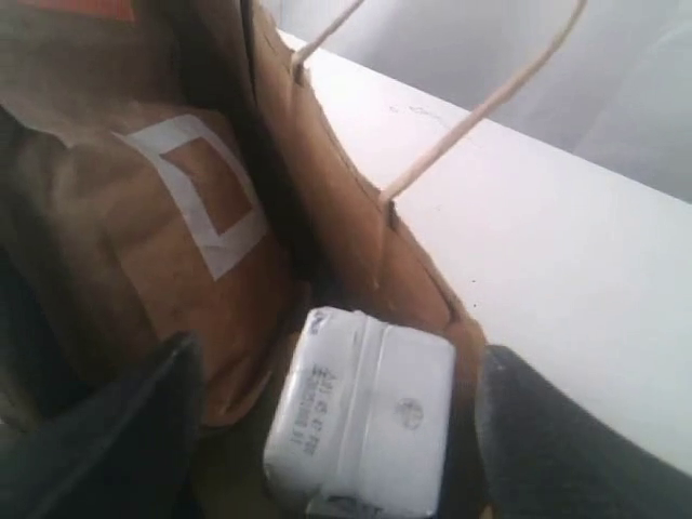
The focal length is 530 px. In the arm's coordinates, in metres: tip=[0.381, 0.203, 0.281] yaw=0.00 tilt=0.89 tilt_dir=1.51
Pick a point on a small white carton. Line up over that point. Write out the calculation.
Small white carton: pixel (362, 415)
Going straight down, the gripper lands at: (333, 401)
Gap right in the image ~ 0.008 m
Gap up in the image ~ -0.004 m
Image right, in the arm's axes = (cos(yaw), sin(yaw)) = (cos(0.00), sin(0.00)) = (1.000, 0.000)
Image up, in the arm's axes = (-sin(yaw), cos(yaw)) = (0.000, 1.000)
Move = gap right * image right + gap up * image up = 0.008 * (1.000, 0.000) + (-0.004) * (0.000, 1.000) = (0.008, -0.004) m
New position = tip + move = (0.381, 0.203) + (0.008, -0.004) = (0.389, 0.199) m
Length of the move = sqrt(0.008**2 + (-0.004)**2) = 0.009 m
Already lined up (within 0.02 m)? 0.009 < 0.02, so yes
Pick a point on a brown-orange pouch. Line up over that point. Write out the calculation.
Brown-orange pouch: pixel (142, 239)
Going straight down, the gripper lands at: (333, 401)
Gap right in the image ~ -0.065 m
Gap up in the image ~ 0.058 m
Image right, in the arm's axes = (cos(yaw), sin(yaw)) = (cos(0.00), sin(0.00)) = (1.000, 0.000)
Image up, in the arm's axes = (-sin(yaw), cos(yaw)) = (0.000, 1.000)
Move = gap right * image right + gap up * image up = -0.065 * (1.000, 0.000) + 0.058 * (0.000, 1.000) = (-0.065, 0.058) m
New position = tip + move = (0.381, 0.203) + (-0.065, 0.058) = (0.316, 0.261) m
Length of the move = sqrt((-0.065)**2 + 0.058**2) = 0.087 m
Already lined up (within 0.02 m)? 0.087 >= 0.02, so no
